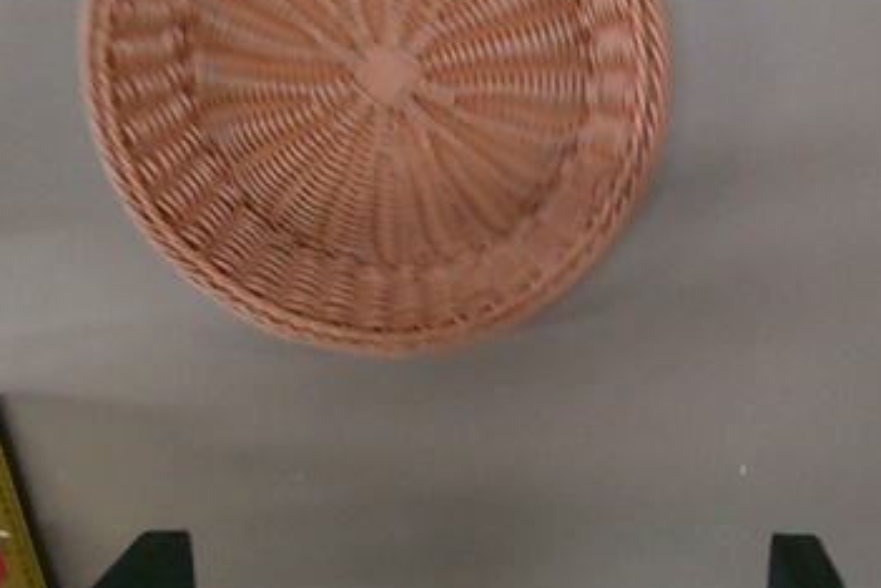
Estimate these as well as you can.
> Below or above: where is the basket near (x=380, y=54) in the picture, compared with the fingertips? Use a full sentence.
In the picture, the basket near (x=380, y=54) is above the fingertips.
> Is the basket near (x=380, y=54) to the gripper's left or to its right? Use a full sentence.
With the gripper as reference, the basket near (x=380, y=54) sits to the left.
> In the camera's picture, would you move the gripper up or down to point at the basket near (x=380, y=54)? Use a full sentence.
For pointing at the basket near (x=380, y=54), the required shift in the wrist image is up.
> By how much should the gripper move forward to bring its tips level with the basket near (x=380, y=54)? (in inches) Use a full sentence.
The gripper's remaining advance to be level with the basket near (x=380, y=54) is 15.1 in.
